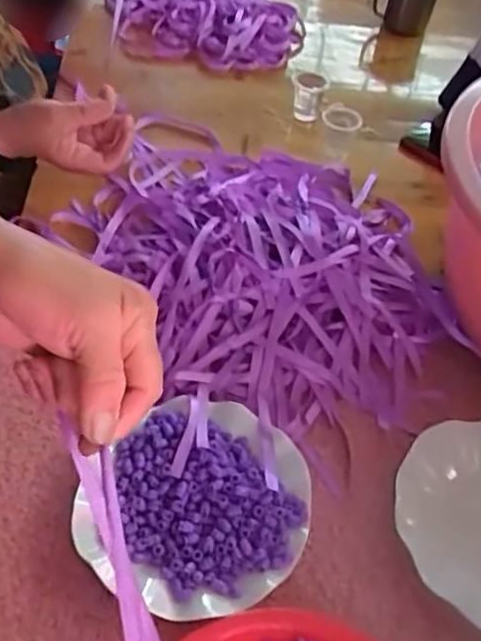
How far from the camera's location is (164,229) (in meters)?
0.71

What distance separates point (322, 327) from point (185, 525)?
247 mm

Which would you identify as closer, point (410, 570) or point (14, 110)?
point (410, 570)

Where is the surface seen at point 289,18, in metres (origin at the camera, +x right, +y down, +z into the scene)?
(0.080, -0.491, 1.065)

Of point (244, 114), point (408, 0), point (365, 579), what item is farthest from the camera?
point (408, 0)

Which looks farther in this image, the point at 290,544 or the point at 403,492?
the point at 403,492

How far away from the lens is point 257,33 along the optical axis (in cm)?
103.3

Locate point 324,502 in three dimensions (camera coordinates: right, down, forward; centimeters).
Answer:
(7.2, 15.7, 54.0)

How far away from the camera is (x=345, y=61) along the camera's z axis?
1.07 m

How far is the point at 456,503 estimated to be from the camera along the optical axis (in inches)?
21.84

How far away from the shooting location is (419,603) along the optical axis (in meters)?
0.49

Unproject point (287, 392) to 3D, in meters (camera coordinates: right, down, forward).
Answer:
(0.044, 0.068, 0.596)

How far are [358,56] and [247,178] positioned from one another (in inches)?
17.73

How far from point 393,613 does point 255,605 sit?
4.35 inches

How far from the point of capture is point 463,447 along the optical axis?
58.0 cm

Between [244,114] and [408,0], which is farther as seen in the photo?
[408,0]

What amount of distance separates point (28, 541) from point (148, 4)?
0.87m

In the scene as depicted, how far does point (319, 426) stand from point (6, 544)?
28.4 centimetres

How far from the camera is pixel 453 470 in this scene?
56.8 cm

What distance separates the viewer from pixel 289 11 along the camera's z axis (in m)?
1.07

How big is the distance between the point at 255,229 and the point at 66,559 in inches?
14.46

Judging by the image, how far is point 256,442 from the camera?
54.7cm

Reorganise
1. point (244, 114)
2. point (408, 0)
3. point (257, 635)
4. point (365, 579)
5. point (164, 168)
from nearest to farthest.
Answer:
1. point (257, 635)
2. point (365, 579)
3. point (164, 168)
4. point (244, 114)
5. point (408, 0)
